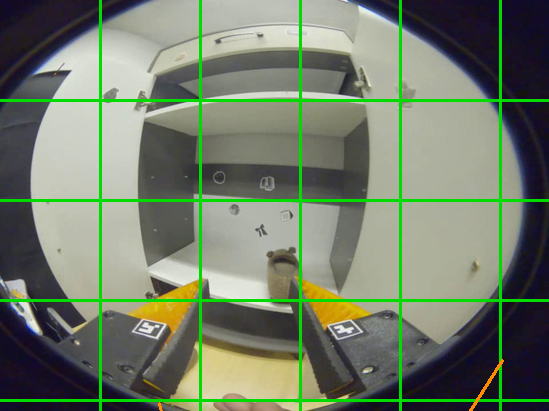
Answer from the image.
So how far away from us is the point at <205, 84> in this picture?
403 mm

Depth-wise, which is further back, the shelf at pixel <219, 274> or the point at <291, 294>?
the shelf at pixel <219, 274>

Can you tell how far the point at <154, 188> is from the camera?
400 mm

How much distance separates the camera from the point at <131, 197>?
318 mm

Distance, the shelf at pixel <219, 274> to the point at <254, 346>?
257 mm

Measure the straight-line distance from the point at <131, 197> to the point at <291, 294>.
394 mm

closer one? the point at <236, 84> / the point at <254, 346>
the point at <254, 346>

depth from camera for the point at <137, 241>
337 mm

